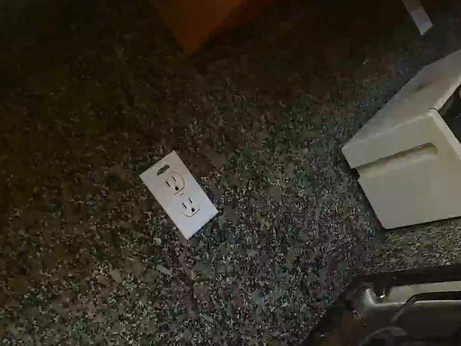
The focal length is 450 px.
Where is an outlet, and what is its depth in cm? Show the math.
Location: (171, 185)
Endpoints: (156, 163), (202, 226)
Size in pixels = sqrt((202 - 156)**2 + (226 - 163)**2) = 78 px
Real size ~ 11.1 cm
Distance = focal length * real size / size in pixels = 450 * 11.1 / 78 = 64.0 cm
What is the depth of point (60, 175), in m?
0.56
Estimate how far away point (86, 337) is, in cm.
55.2
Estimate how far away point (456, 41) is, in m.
1.11
